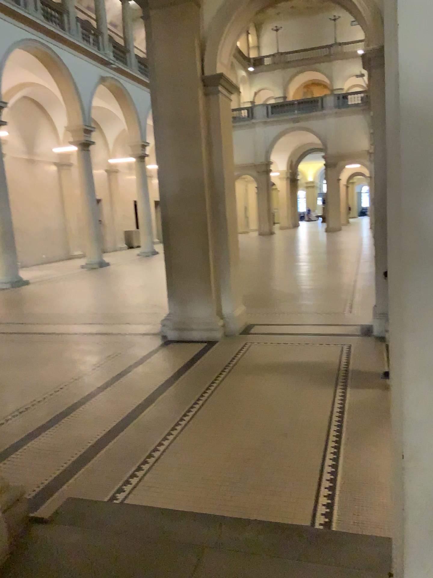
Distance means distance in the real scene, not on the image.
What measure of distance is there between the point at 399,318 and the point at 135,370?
4.06 meters

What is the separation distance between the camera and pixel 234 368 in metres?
4.77

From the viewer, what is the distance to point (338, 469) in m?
2.78

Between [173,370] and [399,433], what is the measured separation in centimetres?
381

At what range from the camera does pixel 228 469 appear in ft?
9.44

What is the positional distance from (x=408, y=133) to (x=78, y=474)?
8.99ft

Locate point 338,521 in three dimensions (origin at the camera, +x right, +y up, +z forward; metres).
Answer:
(0.60, -1.16, 2.33)

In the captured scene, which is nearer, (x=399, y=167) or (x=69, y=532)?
(x=399, y=167)

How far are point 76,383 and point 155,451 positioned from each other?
1777 mm

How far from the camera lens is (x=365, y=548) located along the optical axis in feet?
7.00

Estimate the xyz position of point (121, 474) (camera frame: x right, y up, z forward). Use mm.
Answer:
(-568, -1159, 2906)

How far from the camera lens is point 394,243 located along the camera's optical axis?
51.0 inches

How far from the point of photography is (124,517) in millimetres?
2506

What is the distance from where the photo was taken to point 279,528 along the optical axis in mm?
2326

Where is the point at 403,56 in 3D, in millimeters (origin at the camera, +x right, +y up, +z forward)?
(386, 464, 984)

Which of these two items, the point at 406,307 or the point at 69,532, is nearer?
the point at 406,307

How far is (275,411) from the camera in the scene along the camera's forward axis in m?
3.66

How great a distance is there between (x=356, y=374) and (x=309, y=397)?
689 millimetres

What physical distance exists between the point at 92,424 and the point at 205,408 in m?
0.87

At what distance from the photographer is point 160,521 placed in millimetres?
2439
